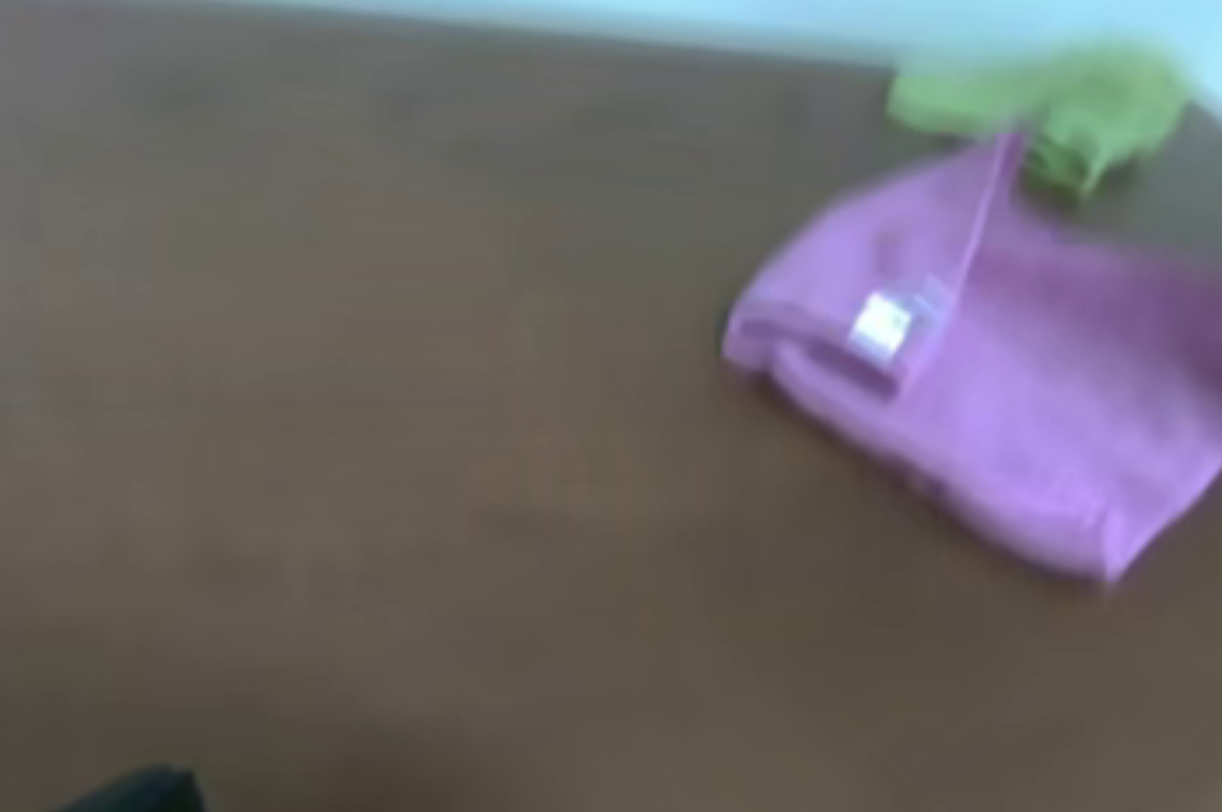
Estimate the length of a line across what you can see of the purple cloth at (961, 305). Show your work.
True span: about 21.8 cm
Edges: (823, 210), (1213, 478)
Apparent span = sqrt((1213 - 823)^2 + (478 - 210)^2) = 473 px
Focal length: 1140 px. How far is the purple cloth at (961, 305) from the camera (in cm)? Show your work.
Distance from the camera = focal length * true span / apparent span = 1140 * 21.8 / 473 = 52.5 cm
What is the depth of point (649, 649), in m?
0.334
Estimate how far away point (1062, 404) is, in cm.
52.3
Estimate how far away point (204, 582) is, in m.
0.298
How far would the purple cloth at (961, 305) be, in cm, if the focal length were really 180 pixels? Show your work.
Distance from the camera = focal length * true span / apparent span = 180 * 21.8 / 473 = 8.3 cm
